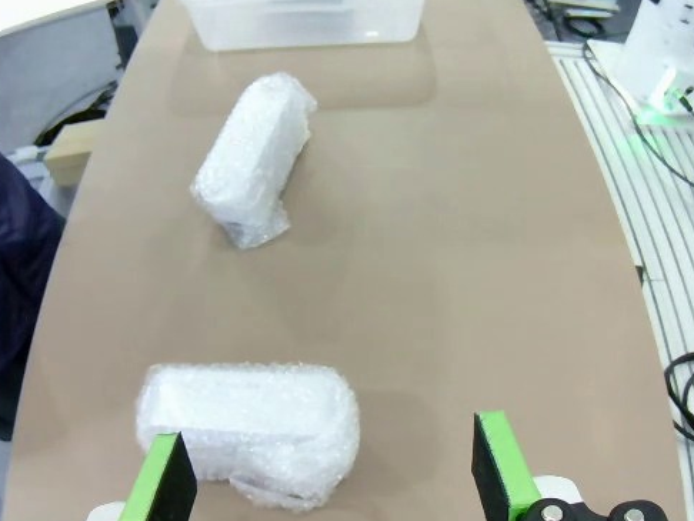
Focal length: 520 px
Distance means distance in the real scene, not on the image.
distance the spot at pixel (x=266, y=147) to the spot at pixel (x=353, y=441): 27 cm
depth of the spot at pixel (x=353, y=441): 32 cm
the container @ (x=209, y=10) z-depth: 59 cm
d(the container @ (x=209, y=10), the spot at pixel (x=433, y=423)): 54 cm
